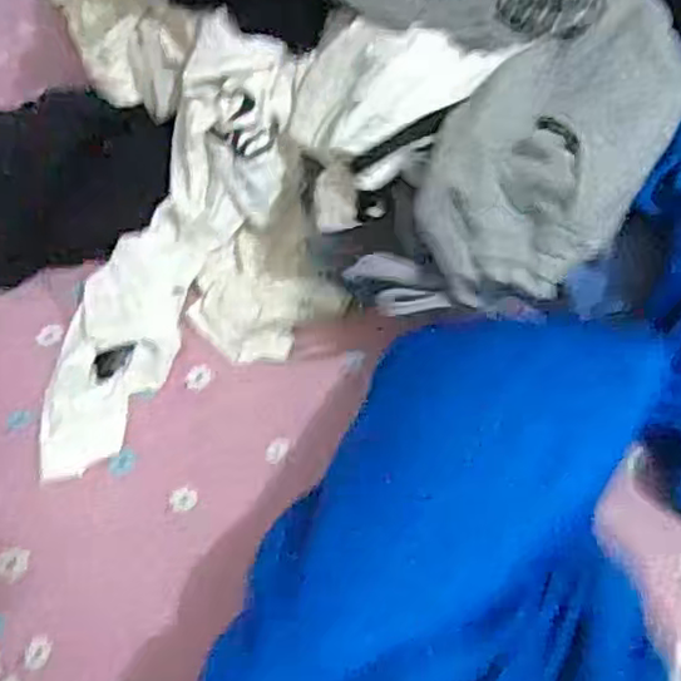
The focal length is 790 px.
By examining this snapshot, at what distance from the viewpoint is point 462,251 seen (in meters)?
0.50

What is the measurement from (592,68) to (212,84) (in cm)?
32.4

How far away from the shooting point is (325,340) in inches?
27.33

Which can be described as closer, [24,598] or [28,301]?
[24,598]

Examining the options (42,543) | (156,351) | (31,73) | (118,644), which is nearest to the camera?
(118,644)

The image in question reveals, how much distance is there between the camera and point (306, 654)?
1.275ft

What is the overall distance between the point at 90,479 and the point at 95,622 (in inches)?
4.50

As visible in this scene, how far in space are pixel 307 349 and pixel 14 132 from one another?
1.207 ft

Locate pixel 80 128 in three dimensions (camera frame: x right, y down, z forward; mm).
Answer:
(-250, -206, 804)

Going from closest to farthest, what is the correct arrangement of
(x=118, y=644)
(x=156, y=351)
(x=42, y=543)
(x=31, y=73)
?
(x=118, y=644), (x=42, y=543), (x=156, y=351), (x=31, y=73)

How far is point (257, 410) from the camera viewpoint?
655 millimetres

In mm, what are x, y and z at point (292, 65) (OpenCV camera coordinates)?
(-39, -236, 693)

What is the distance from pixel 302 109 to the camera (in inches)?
26.96

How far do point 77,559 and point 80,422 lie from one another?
11.3 centimetres

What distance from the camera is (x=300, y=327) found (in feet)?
2.31

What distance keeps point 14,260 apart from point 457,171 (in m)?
0.48

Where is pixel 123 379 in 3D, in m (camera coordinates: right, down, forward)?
(-0.175, 0.032, 0.670)

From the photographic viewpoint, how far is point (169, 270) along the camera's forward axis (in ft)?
2.42

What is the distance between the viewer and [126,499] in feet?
2.01

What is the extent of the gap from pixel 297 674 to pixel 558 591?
0.531 ft

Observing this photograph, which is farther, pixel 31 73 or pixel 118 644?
pixel 31 73

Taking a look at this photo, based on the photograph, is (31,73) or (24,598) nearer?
(24,598)

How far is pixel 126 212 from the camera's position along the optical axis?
31.84 inches
